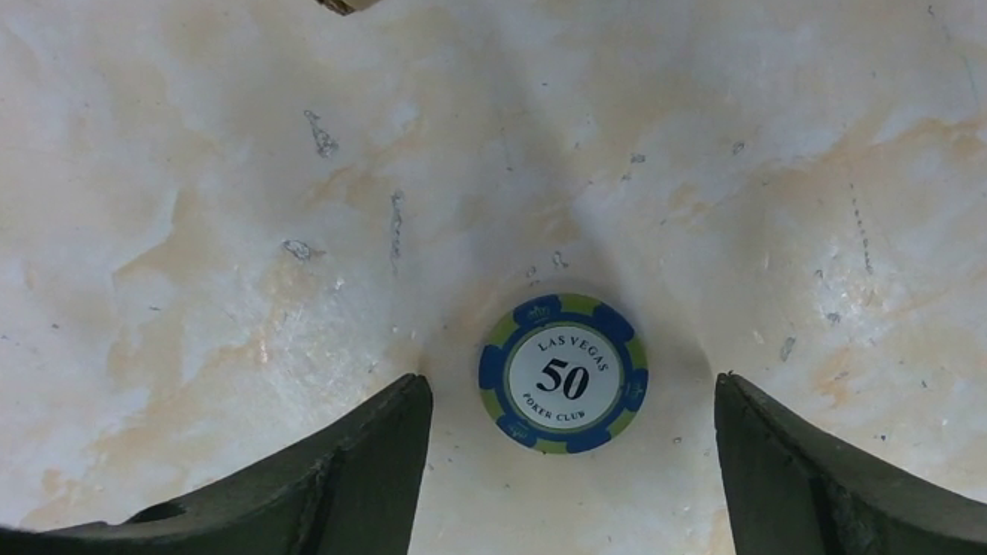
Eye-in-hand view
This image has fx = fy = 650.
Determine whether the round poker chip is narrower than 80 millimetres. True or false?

True.

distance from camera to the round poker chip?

Around 152 millimetres.

